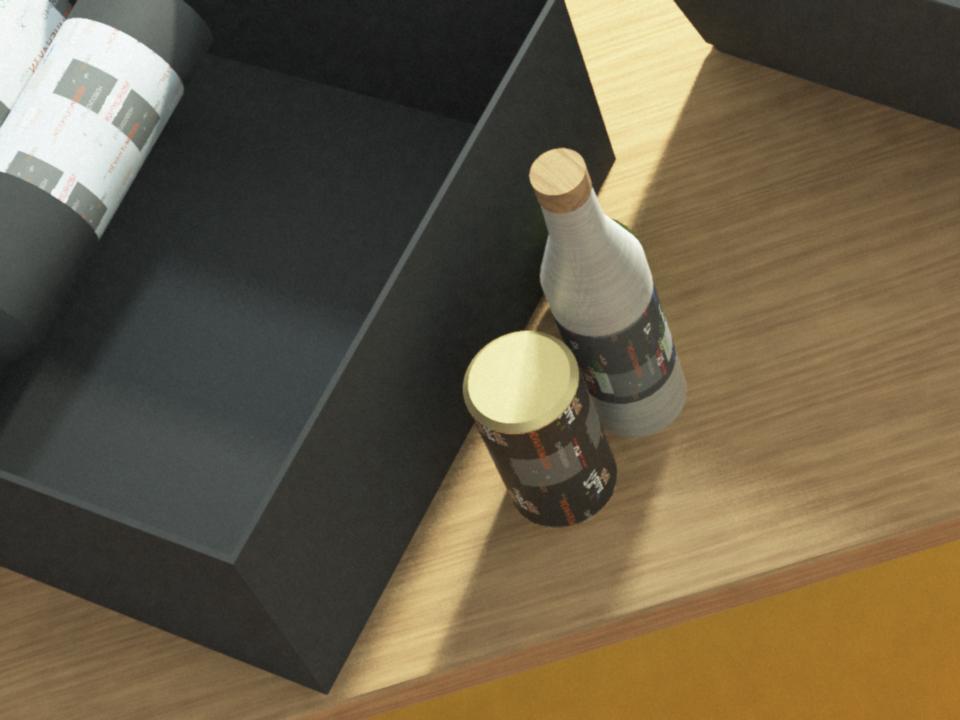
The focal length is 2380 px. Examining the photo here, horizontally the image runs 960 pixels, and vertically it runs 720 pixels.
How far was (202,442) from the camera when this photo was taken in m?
1.495

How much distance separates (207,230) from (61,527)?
308mm

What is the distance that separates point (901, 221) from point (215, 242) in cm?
44.9

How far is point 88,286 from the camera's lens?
1583 millimetres

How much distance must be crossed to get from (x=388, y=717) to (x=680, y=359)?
901 millimetres

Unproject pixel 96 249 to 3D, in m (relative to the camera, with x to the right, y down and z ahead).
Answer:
(-0.257, -0.074, 1.598)

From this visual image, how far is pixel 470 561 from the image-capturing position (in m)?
1.408

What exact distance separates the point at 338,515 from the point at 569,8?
45.1 cm

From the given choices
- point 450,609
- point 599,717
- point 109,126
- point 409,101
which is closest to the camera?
point 450,609

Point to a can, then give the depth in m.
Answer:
[541, 429], 1.307 m

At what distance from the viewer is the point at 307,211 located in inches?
61.89

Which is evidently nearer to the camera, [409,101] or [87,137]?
[87,137]

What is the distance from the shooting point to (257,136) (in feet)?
5.304

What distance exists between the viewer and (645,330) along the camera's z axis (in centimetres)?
134.3

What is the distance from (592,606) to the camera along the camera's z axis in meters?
1.373

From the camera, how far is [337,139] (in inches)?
62.92

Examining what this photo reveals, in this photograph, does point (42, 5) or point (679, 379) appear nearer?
point (679, 379)

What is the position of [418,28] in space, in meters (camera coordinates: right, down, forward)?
(-0.039, -0.209, 1.504)
